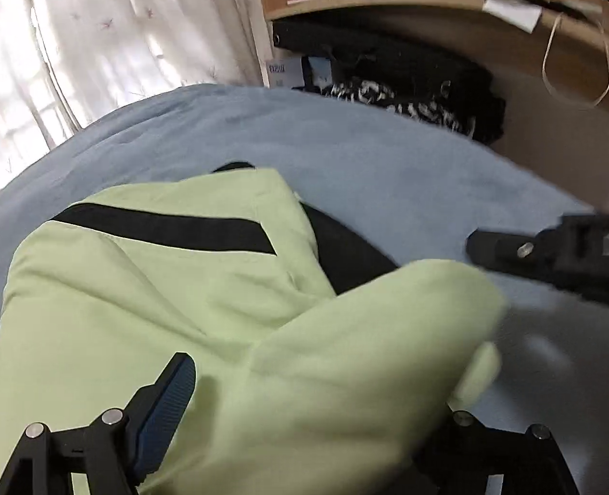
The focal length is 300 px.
Prompt: Work out whether the blue bed @ x=383, y=162 or the light-green jacket @ x=142, y=301 is the more distant one.
Response: The blue bed.

Prompt: Can you tell how far the spot at pixel x=157, y=442 is from the camera?
Response: 6.0 centimetres.

Prompt: The spot at pixel x=494, y=379 closer than 23 centimetres to the lens? Answer yes or no.
Response: Yes.

Prompt: whats closer to the camera the spot at pixel x=72, y=273 or the spot at pixel x=88, y=149
Response: The spot at pixel x=72, y=273.

Prompt: the spot at pixel x=385, y=216 further from lens than the spot at pixel x=484, y=234
Answer yes or no.
Response: Yes.

Prompt: I'd like to know the distance between the spot at pixel x=484, y=234 and the blue bed @ x=383, y=162.
Response: 19.9 centimetres.

